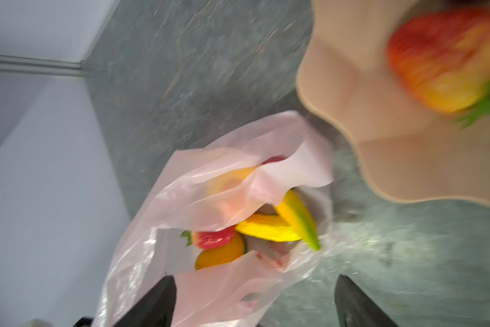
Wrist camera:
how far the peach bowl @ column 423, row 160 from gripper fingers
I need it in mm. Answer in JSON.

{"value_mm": 150}

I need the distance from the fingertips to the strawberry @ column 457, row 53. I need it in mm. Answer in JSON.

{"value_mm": 176}

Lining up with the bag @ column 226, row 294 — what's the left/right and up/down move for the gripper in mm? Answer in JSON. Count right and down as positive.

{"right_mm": -35, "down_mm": 166}

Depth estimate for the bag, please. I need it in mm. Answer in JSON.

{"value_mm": 266}

